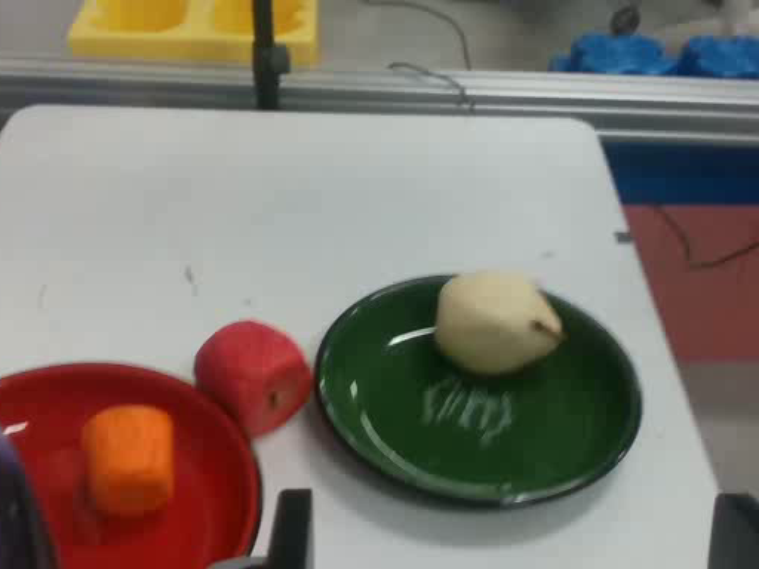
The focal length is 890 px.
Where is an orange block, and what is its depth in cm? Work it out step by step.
Location: (128, 437)
Edge pixels: (127, 405), (127, 514)
Span in pixels = 514 - 405 = 109 px
Physical span ≈ 6.6 cm
Depth = focal length * physical span / span in pixels = 890 * 6.6 / 109 = 53.9 cm
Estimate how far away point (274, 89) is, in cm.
91.4
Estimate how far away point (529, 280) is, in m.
0.652
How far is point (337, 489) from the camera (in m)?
0.571
